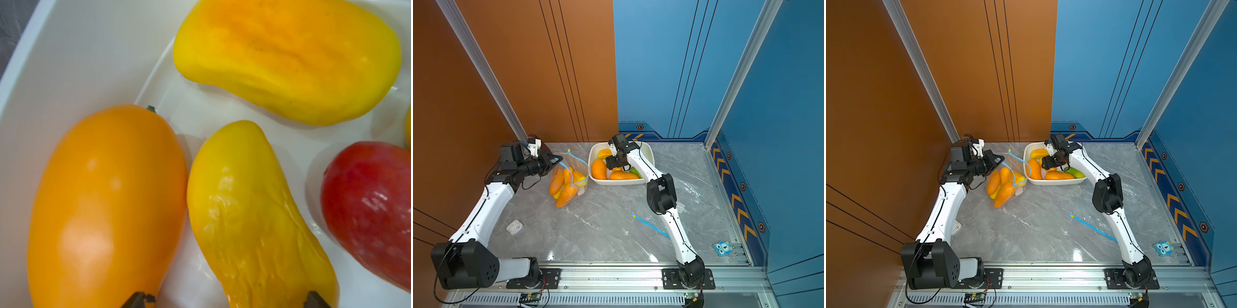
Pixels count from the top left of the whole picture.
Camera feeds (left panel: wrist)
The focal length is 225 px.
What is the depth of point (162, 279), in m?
0.132
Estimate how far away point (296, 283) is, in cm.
10.0
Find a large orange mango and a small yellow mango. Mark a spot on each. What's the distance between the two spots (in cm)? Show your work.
Large orange mango: pixel (104, 223), depth ≈ 11.0 cm
Small yellow mango: pixel (258, 243), depth ≈ 10.5 cm
Gap across the image ≈ 7.5 cm
Depth gap = 11.0 - 10.5 = 0.5 cm
Straight-line distance = √(gap across the image² + depth gap²) = √(7.5² + 0.5²) = 7.5 cm
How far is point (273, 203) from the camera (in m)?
0.107
